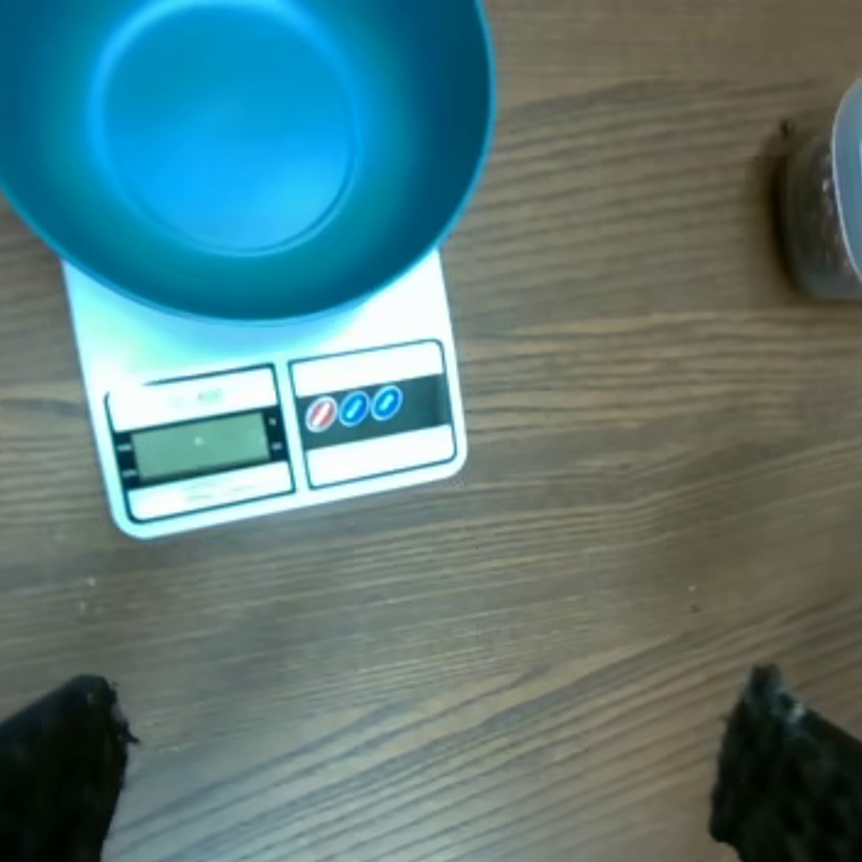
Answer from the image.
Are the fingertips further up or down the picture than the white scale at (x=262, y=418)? Down
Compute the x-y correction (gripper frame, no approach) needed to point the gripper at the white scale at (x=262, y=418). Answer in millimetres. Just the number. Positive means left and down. [71, 64]
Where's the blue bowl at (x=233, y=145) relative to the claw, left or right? left
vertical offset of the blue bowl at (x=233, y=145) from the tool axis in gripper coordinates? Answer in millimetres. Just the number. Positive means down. -41
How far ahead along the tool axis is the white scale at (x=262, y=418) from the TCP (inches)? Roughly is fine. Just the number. 9
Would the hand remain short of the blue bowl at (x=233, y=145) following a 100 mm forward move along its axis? Yep
